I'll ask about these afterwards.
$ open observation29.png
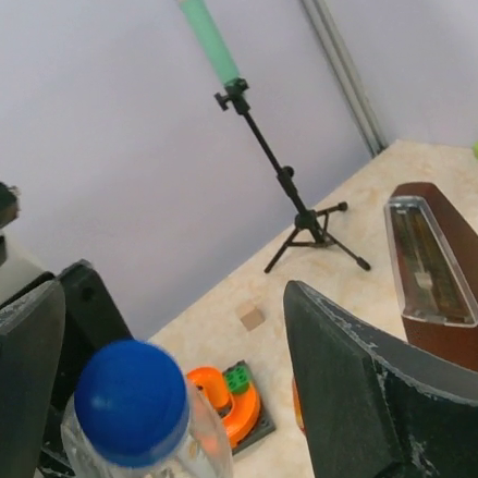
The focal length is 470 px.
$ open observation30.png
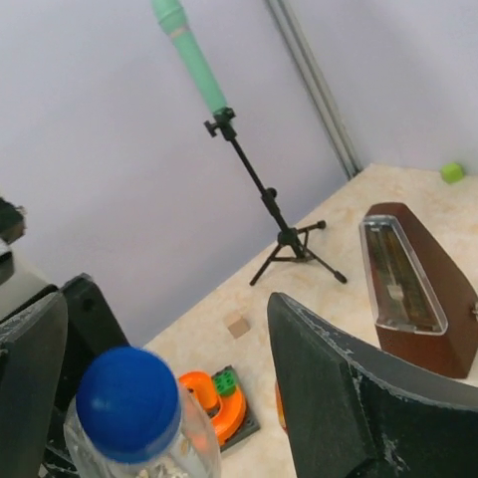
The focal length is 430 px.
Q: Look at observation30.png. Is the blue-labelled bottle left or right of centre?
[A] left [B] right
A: A
